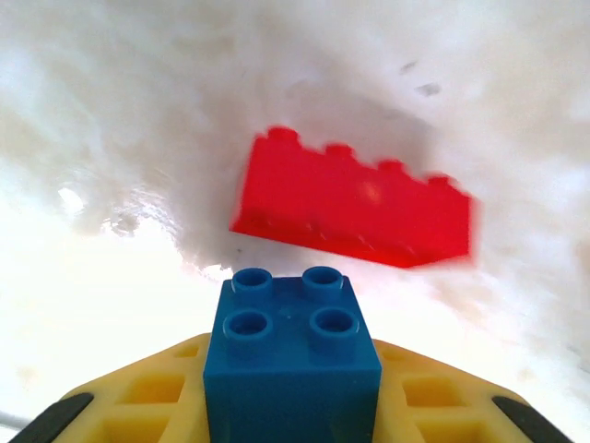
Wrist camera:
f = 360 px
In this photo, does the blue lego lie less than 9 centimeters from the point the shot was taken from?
yes
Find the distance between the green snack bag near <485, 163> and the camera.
no green snack bag visible
